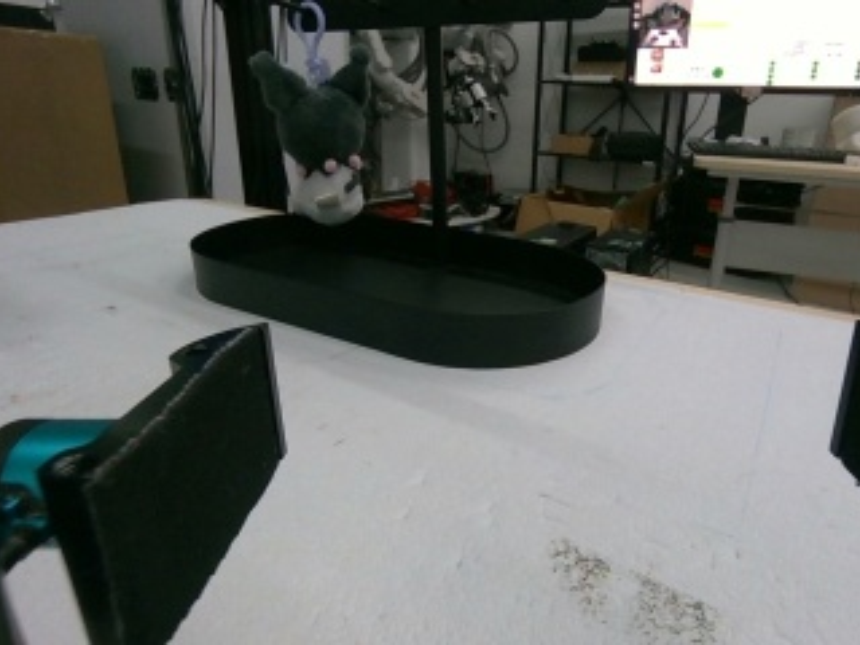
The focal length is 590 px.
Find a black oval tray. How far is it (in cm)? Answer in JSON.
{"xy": [374, 262], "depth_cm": 46.4}
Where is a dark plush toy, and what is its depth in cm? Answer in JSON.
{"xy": [318, 114], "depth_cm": 42.1}
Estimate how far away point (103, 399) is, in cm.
25.9
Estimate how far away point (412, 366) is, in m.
0.300
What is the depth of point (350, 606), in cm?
16.2
